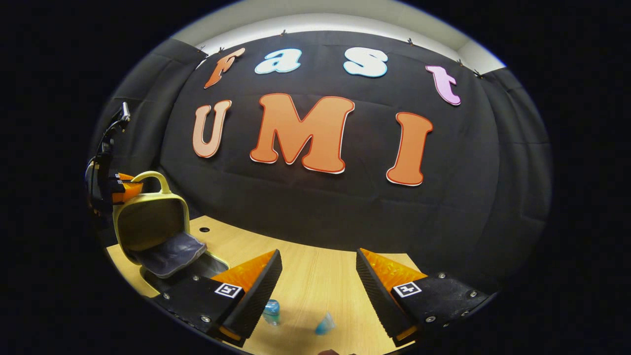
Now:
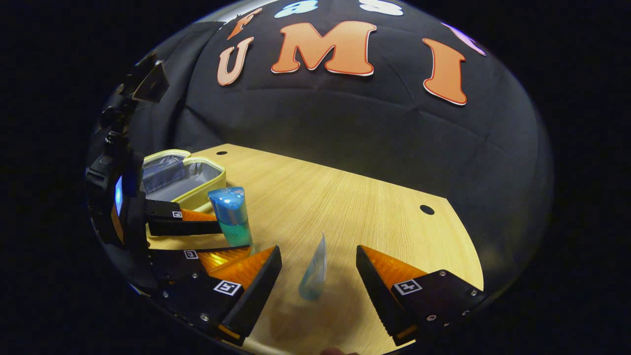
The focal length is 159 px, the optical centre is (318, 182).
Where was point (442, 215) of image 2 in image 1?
hidden
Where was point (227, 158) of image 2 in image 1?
[212, 237]
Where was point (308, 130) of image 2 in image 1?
[285, 217]
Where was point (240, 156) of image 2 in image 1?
[224, 236]
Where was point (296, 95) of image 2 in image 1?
[273, 186]
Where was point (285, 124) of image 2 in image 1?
[264, 210]
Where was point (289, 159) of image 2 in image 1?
[270, 240]
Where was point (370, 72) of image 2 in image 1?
[342, 169]
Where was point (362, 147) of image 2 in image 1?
[332, 230]
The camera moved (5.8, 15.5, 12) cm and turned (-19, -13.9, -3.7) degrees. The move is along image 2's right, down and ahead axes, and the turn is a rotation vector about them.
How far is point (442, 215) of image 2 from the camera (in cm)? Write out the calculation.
Same point in image 1: hidden, so can't triangulate
Depth: about 37.9 cm
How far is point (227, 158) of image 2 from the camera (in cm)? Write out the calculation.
Same point in image 1: (212, 237)
Lens distortion: too large to triangulate
Depth: about 57.1 cm
